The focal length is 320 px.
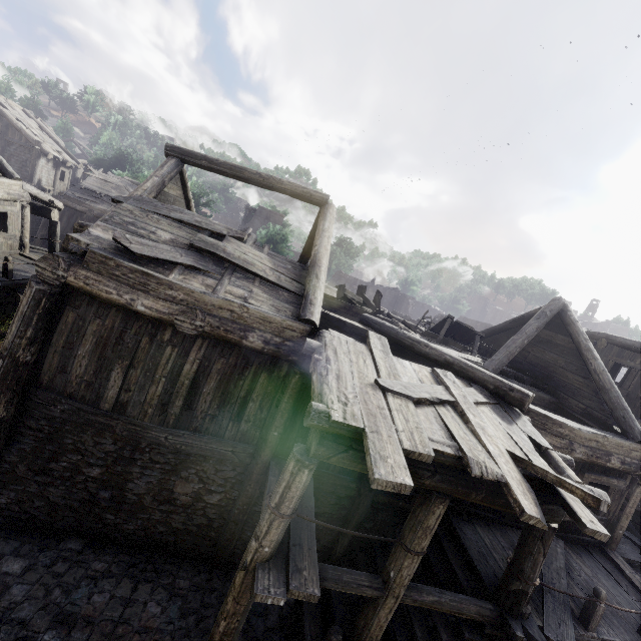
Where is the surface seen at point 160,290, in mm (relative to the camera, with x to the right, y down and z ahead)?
(-3000, -555, 6020)

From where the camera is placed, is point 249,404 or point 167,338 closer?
point 167,338

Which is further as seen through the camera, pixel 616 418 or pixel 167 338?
pixel 616 418

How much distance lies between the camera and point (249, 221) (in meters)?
48.8

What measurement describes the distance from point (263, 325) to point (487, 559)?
6735mm

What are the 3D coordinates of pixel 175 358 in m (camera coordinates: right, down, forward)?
(-2.85, 0.74, 6.31)

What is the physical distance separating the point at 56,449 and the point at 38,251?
1439 centimetres

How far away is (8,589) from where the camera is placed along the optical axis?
564 cm

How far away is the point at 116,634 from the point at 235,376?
15.6 ft

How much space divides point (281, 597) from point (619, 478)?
9127 millimetres

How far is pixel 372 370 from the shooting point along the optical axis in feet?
19.0

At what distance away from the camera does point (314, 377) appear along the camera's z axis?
522 centimetres

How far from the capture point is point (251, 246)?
7.92 metres

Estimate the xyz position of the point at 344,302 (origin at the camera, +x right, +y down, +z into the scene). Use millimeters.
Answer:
(960, -715, 13078)

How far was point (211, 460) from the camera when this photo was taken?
6.82 metres

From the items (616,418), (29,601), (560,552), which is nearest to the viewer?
(29,601)

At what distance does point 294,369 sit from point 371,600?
13.5 ft

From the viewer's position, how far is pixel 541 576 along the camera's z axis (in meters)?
6.86

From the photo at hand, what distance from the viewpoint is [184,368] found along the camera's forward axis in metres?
6.32

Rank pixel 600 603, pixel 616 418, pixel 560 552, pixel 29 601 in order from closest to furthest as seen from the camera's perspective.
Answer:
pixel 29 601
pixel 600 603
pixel 560 552
pixel 616 418

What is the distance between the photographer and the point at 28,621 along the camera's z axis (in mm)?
5324

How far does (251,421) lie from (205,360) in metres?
1.63

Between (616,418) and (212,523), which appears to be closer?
(212,523)
